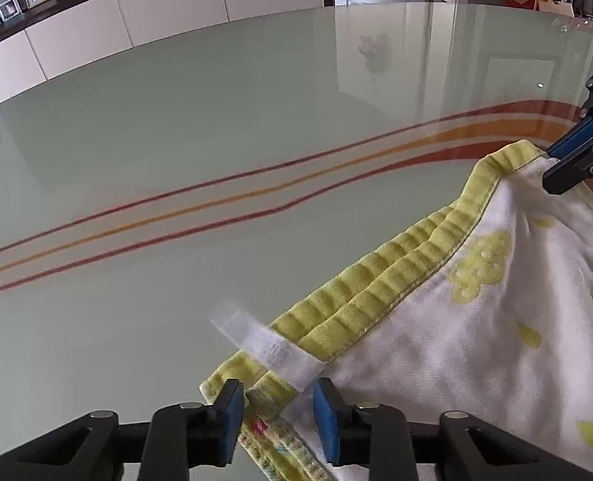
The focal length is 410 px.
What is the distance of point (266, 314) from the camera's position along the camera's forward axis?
20.9cm

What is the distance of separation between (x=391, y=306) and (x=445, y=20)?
48.1cm

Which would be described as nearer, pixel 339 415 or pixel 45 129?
pixel 339 415

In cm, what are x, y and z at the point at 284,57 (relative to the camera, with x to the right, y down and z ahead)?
(-1.1, -19.7, 40.7)

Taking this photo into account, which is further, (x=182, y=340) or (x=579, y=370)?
(x=182, y=340)

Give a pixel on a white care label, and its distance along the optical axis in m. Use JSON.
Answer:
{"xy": [263, 346], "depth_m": 0.173}

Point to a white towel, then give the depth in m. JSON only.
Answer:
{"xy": [519, 340], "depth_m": 0.163}

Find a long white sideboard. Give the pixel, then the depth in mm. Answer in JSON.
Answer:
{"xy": [85, 39], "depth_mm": 1336}

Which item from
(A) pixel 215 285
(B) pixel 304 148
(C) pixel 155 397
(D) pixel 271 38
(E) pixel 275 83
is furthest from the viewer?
(D) pixel 271 38

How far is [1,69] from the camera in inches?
50.70

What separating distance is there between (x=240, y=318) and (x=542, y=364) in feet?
0.498

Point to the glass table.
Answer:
(166, 136)

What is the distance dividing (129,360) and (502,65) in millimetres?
462

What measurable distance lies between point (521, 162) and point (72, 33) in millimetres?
1674

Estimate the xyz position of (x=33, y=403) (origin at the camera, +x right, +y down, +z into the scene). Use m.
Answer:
(-0.147, 0.086, 0.180)

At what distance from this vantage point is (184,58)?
438mm

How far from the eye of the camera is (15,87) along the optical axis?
4.500 feet

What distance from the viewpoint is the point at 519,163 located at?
0.239 meters

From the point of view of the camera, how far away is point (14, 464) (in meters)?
0.060

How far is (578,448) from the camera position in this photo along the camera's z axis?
129mm

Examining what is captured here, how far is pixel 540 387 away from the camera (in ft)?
0.488
